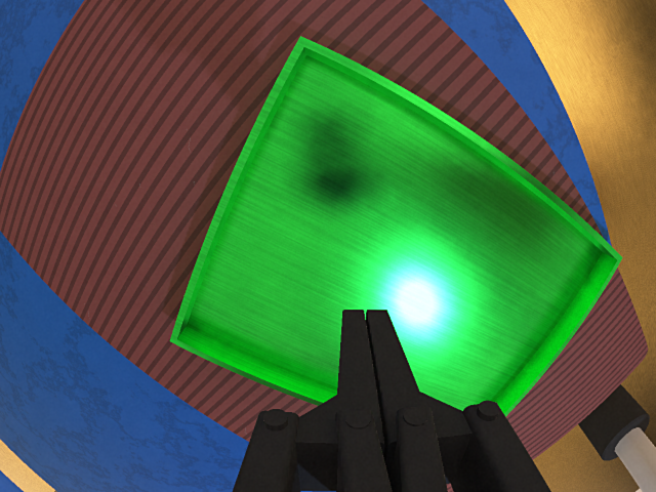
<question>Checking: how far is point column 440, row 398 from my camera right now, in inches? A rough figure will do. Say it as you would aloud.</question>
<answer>ten inches</answer>
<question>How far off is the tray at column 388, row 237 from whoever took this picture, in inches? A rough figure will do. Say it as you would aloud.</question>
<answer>eight inches</answer>
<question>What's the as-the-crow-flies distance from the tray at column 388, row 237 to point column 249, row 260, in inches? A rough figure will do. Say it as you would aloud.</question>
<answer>four inches</answer>
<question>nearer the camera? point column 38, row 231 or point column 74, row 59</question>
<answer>point column 74, row 59</answer>
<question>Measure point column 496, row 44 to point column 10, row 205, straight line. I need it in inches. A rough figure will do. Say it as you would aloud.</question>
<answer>sixteen inches</answer>
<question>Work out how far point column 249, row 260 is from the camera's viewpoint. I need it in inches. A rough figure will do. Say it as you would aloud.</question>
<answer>eight inches</answer>
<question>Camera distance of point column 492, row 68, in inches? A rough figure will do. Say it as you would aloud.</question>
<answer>seven inches</answer>
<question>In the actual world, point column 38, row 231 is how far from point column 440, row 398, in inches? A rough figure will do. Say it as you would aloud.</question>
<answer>fourteen inches</answer>
